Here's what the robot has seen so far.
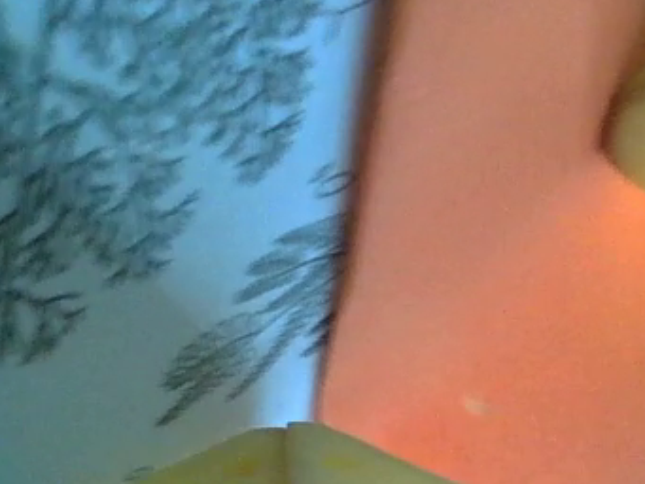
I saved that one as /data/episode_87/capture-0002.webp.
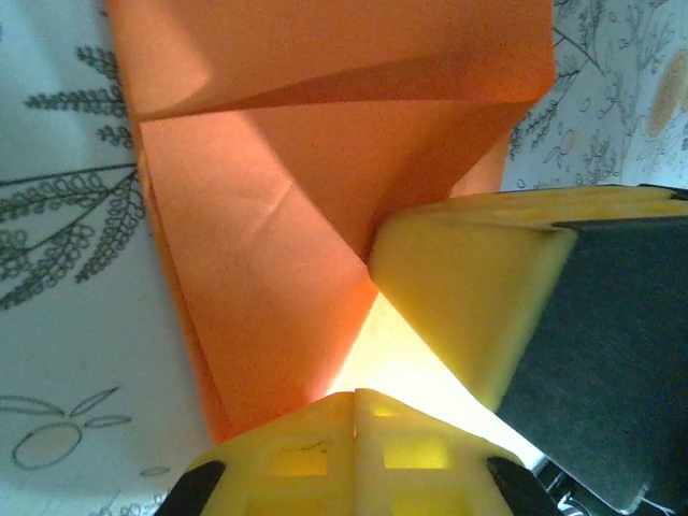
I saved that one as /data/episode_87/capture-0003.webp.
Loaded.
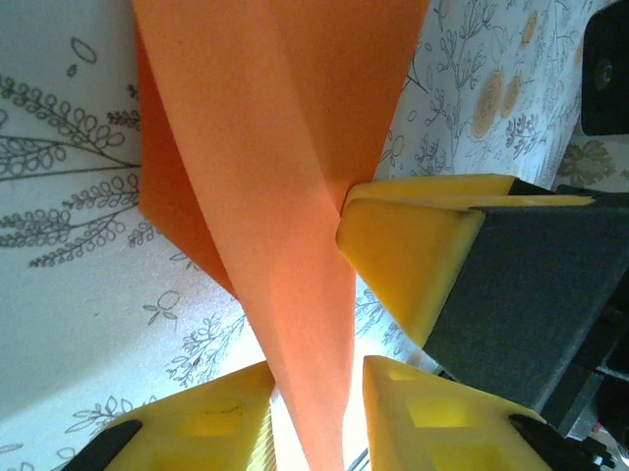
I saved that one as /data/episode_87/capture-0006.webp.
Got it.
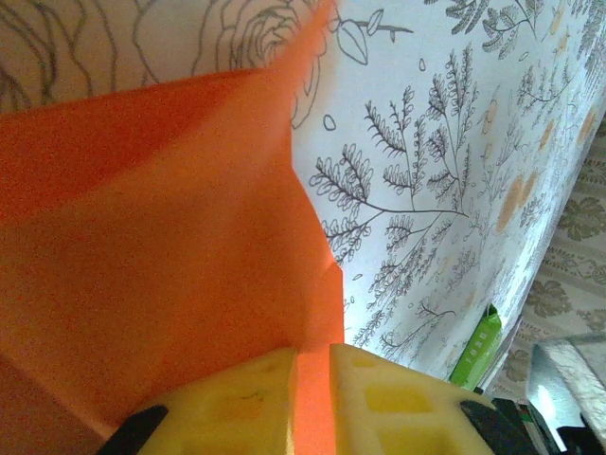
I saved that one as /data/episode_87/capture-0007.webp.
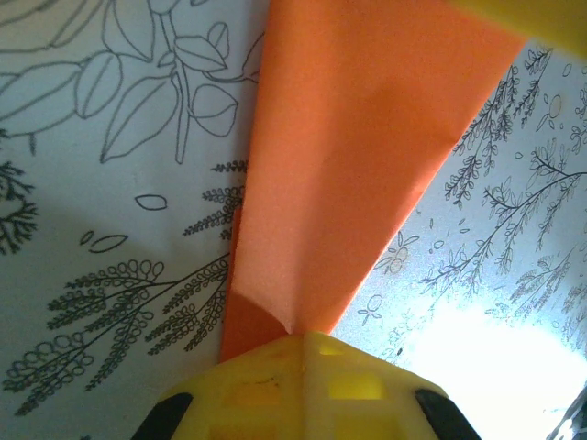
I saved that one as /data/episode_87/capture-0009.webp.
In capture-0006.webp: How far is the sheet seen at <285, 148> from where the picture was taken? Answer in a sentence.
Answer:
I'd estimate 0.107 meters.
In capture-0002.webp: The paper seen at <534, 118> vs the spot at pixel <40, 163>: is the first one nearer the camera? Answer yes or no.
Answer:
no
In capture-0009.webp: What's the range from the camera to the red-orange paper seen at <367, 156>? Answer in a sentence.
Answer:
Its depth is about 0.084 meters.
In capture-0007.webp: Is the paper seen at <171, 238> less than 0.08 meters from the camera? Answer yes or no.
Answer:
yes
